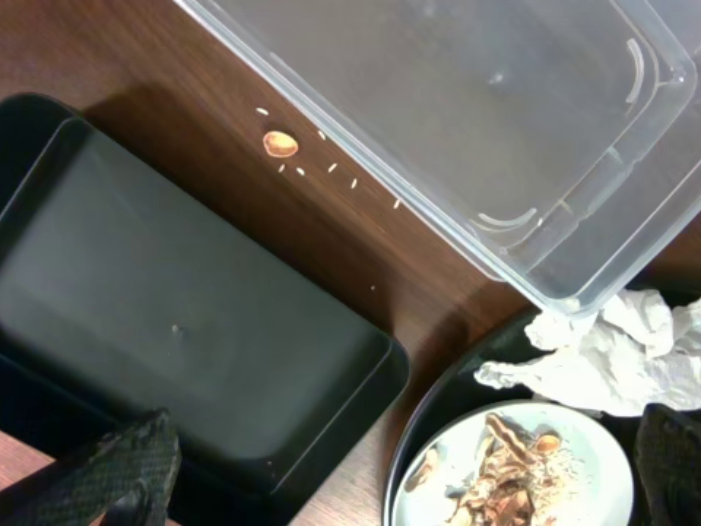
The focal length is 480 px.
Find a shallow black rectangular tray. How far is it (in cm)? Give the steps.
Location: (123, 311)
Endpoints: (51, 455), (219, 219)
Size in pixels = √((219 − 51)² + (455 − 219)²) = 290 px
Real size ≈ 18.0 cm
Depth = focal length × real size ÷ size in pixels = 480 × 18.0 ÷ 290 = 29.8 cm
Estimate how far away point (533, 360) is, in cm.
33.7
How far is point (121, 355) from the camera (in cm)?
31.9
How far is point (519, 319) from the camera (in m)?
0.322
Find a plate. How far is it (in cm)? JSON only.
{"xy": [600, 501], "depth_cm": 36.8}
